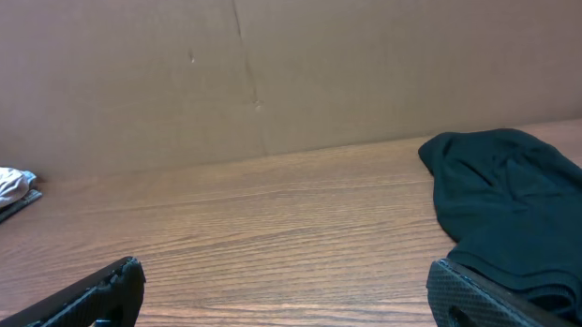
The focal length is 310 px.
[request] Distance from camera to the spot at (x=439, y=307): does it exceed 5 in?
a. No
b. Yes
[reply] a
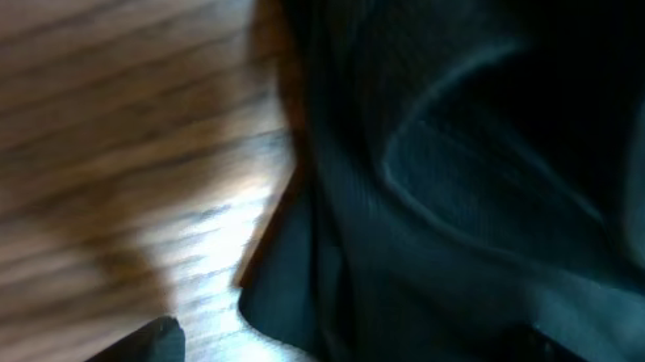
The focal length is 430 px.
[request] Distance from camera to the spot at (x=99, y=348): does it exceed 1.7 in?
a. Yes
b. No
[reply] a
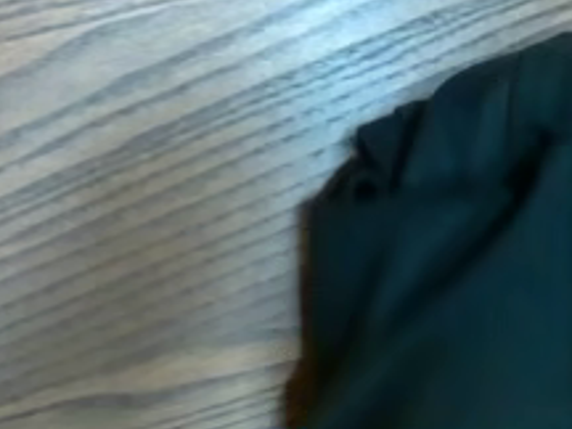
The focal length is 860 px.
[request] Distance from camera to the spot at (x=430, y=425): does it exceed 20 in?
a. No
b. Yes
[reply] a
